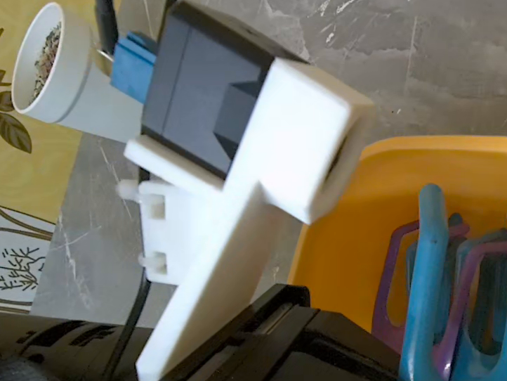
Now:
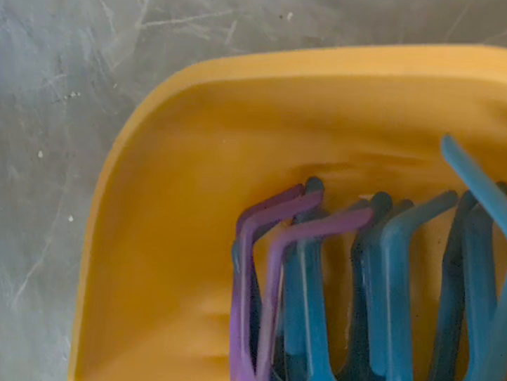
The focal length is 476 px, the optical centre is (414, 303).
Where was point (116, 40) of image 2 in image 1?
hidden
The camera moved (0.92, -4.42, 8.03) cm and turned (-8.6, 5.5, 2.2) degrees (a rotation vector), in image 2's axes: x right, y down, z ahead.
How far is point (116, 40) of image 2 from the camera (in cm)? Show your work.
In image 1: hidden, so can't triangulate
Depth ≈ 25.1 cm
